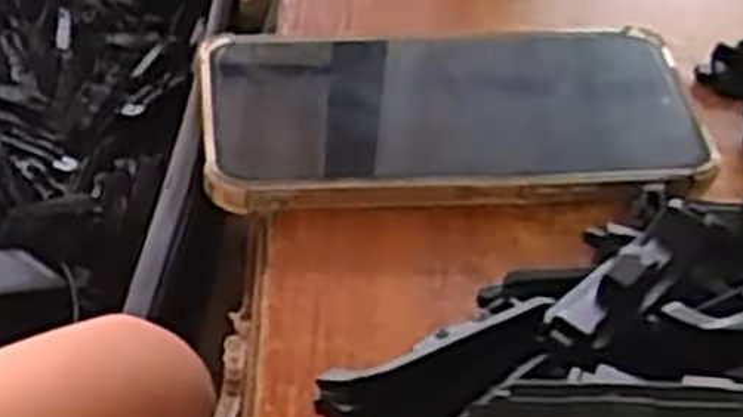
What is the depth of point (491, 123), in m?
0.390
